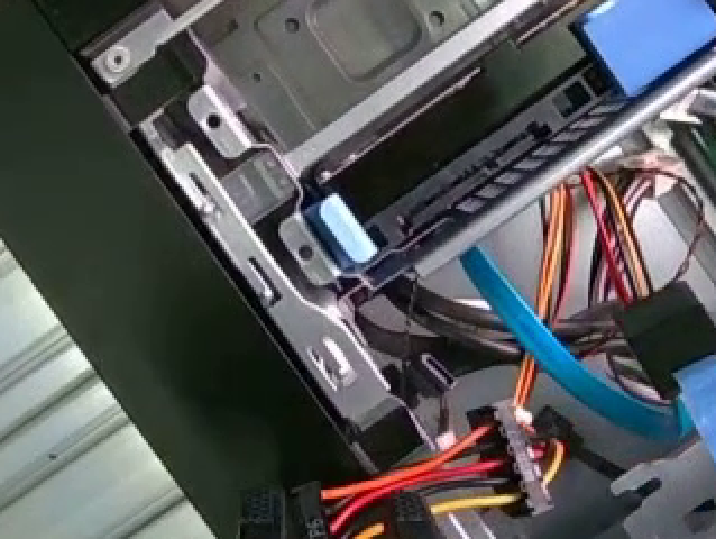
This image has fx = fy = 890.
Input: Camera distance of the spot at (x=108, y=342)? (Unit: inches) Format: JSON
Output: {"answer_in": 7.4}
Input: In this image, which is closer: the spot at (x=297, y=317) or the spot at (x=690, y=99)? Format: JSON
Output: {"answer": "spot at (x=297, y=317)"}
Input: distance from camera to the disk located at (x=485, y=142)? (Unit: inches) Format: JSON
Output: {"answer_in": 8.2}
